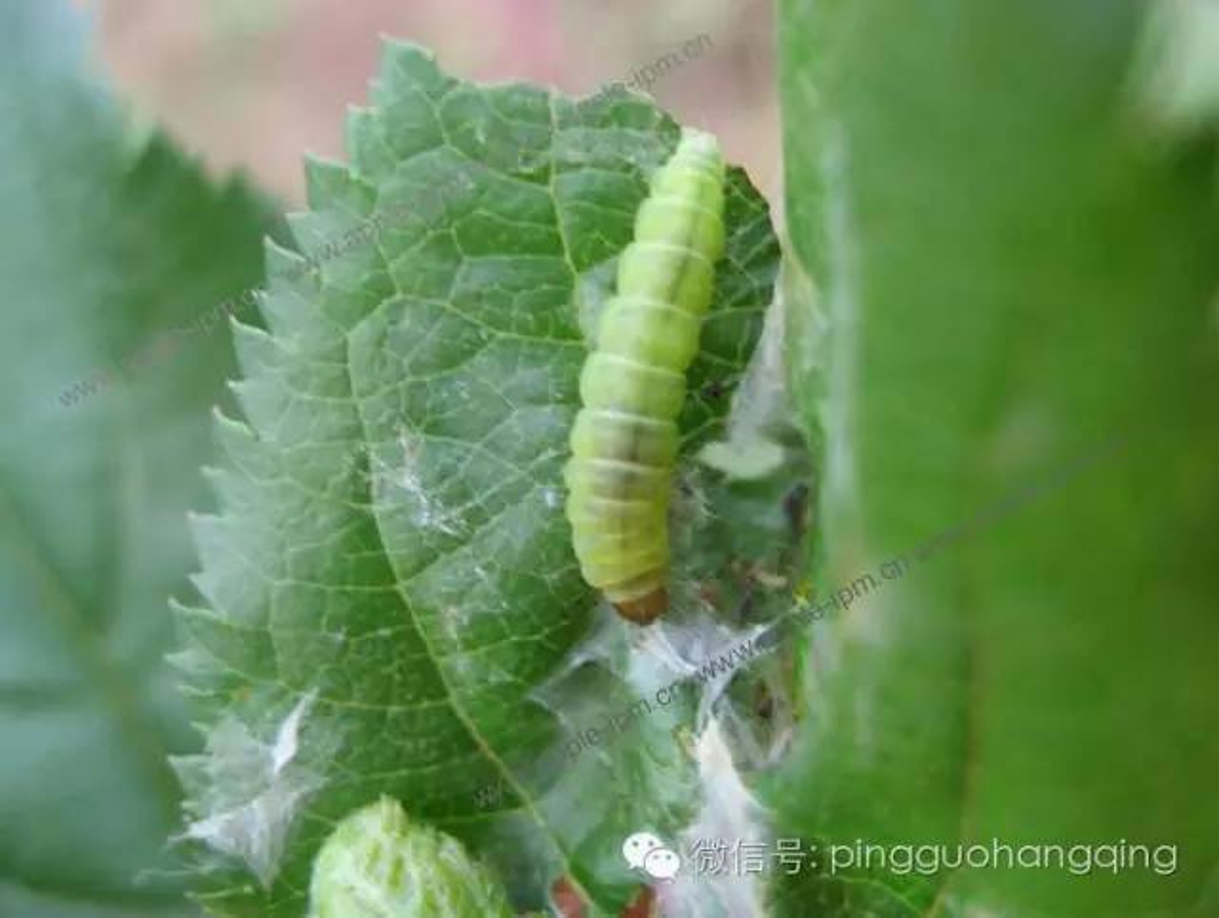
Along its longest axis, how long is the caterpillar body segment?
1.7 centimeters
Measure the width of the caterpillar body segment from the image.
0.4 centimeters
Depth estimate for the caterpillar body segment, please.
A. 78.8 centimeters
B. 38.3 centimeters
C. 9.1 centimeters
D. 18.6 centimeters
C. 9.1 centimeters
